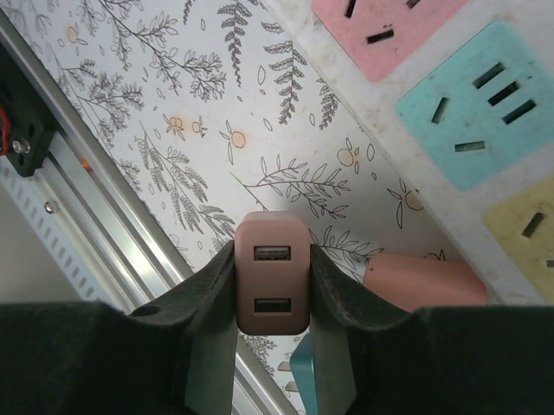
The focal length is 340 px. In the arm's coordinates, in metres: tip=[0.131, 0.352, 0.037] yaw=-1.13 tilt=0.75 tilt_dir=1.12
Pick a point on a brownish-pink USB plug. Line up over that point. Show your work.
Brownish-pink USB plug: at (272, 290)
Where the gripper would land: (300, 231)
Error right in the picture ~ 0.017 m, after correcting for the viewing angle (in raw pixels, the point is left of the landing spot)
Error up in the picture ~ 0.002 m
Picture right, in the arm's axes = (cos(yaw), sin(yaw)) = (cos(-1.13), sin(-1.13)) = (0.427, -0.904)
Picture up, in the arm's axes = (-sin(yaw), cos(yaw)) = (0.904, 0.427)
Move = error right * picture right + error up * picture up = 0.017 * (0.427, -0.904) + 0.002 * (0.904, 0.427) = (0.009, -0.015) m
Goal = tip + move = (0.131, 0.352) + (0.009, -0.015) = (0.140, 0.337) m
Length of the move = sqrt(0.009**2 + (-0.015)**2) = 0.017 m
Already lined up (within 0.02 m)? 0.017 < 0.02, so yes
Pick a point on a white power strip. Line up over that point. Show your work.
White power strip: at (433, 86)
Where the gripper would land: (300, 231)
Error right in the picture ~ 0.057 m
Error up in the picture ~ 0.067 m
Picture right, in the arm's axes = (cos(yaw), sin(yaw)) = (cos(-1.13), sin(-1.13)) = (0.427, -0.904)
Picture up, in the arm's axes = (-sin(yaw), cos(yaw)) = (0.904, 0.427)
Move = error right * picture right + error up * picture up = 0.057 * (0.427, -0.904) + 0.067 * (0.904, 0.427) = (0.085, -0.023) m
Goal = tip + move = (0.131, 0.352) + (0.085, -0.023) = (0.216, 0.329) m
Length of the move = sqrt(0.085**2 + (-0.023)**2) = 0.088 m
Already lined up (within 0.02 m)? 0.088 >= 0.02, so no
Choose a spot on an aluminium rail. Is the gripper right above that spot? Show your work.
Aluminium rail: at (95, 199)
Where the gripper would land: (300, 231)
Error right in the picture ~ -0.168 m
Error up in the picture ~ -0.008 m, after correcting for the viewing angle (in raw pixels, the point is above the landing spot)
Picture right, in the arm's axes = (cos(yaw), sin(yaw)) = (cos(-1.13), sin(-1.13)) = (0.427, -0.904)
Picture up, in the arm's axes = (-sin(yaw), cos(yaw)) = (0.904, 0.427)
Move = error right * picture right + error up * picture up = -0.168 * (0.427, -0.904) + (-0.008) * (0.904, 0.427) = (-0.079, 0.148) m
Goal = tip + move = (0.131, 0.352) + (-0.079, 0.148) = (0.052, 0.500) m
Length of the move = sqrt((-0.079)**2 + 0.148**2) = 0.168 m
Lined up (within 0.02 m)? 0.168 >= 0.02, so no
